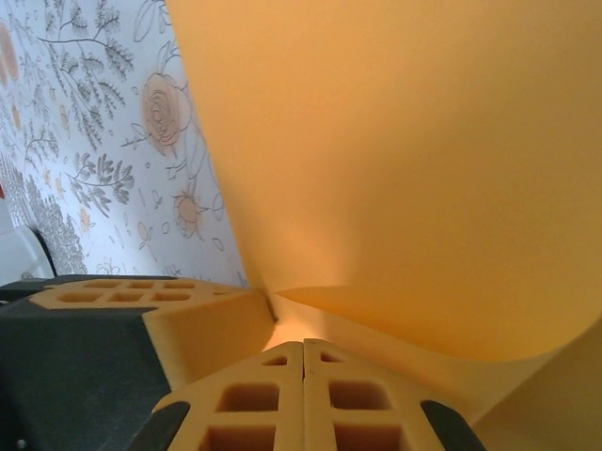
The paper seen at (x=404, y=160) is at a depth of 7 cm.
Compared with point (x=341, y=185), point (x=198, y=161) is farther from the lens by 4 cm.
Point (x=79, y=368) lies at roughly 8 cm from the camera.
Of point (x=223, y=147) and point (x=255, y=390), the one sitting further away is point (x=223, y=147).
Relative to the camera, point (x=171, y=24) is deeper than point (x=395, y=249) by 4 cm.
